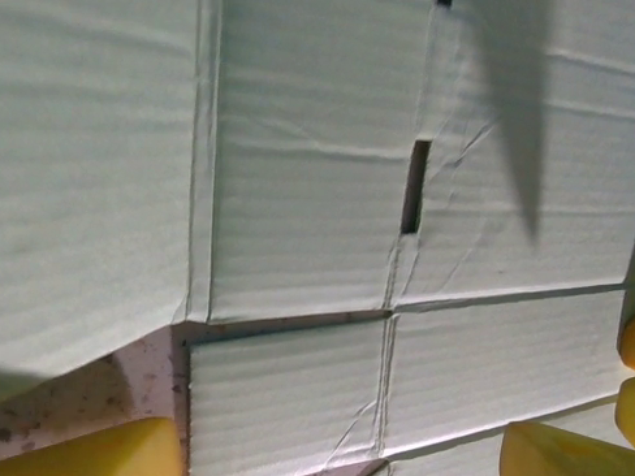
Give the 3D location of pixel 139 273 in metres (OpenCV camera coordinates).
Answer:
(-0.030, 0.006, 0.087)

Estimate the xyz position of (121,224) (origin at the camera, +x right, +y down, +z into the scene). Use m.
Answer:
(-0.032, -0.002, 0.084)

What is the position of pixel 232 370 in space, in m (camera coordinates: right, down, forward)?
(-0.017, 0.026, 0.098)

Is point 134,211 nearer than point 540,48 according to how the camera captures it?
Yes

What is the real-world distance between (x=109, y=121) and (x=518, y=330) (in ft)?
0.36

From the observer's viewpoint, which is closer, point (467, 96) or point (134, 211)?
point (134, 211)

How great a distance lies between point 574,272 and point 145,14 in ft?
0.40

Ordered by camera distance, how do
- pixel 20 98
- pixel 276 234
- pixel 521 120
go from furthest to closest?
pixel 521 120
pixel 276 234
pixel 20 98

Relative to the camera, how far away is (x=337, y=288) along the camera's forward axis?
0.344 feet

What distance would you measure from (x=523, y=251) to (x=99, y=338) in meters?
0.10

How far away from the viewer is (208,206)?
0.09 metres

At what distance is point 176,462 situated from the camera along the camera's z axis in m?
0.09

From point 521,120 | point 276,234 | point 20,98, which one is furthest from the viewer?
point 521,120

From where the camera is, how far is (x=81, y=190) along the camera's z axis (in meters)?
0.08

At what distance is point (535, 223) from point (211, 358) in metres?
0.09

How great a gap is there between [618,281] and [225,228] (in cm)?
12.3

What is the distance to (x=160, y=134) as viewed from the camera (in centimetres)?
8.4

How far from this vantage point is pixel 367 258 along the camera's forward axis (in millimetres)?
107

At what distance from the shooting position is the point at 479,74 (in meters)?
0.11

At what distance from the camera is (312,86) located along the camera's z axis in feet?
0.31

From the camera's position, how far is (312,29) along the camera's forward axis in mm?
92

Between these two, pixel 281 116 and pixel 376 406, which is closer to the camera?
pixel 281 116

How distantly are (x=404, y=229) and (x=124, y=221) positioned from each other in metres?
0.06
